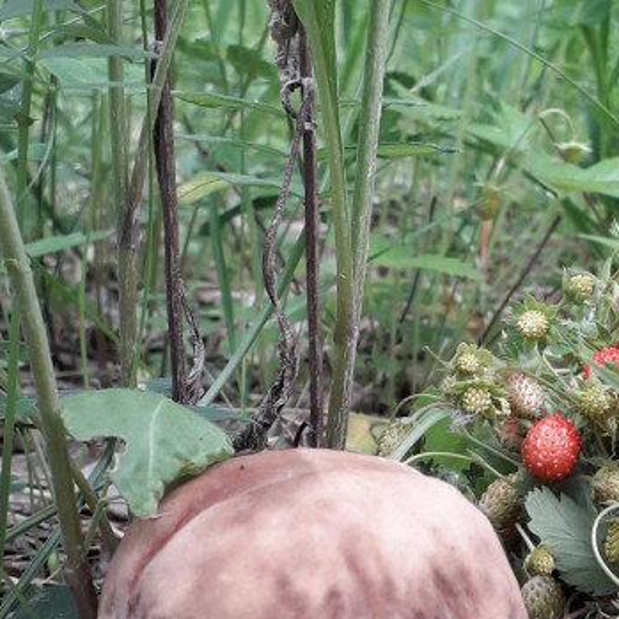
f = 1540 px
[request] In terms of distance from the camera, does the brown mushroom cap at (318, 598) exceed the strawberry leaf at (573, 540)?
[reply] No
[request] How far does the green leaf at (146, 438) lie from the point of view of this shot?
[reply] The depth is 24.8 centimetres.
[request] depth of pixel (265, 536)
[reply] Approximately 24.7 centimetres.
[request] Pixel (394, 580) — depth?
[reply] Around 24.8 centimetres.
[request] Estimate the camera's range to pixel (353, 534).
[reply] It's about 24.9 centimetres away.
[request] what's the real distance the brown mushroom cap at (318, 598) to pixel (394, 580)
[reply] Looks like 1.3 centimetres.
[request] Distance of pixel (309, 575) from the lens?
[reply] Depth: 24.4 centimetres.
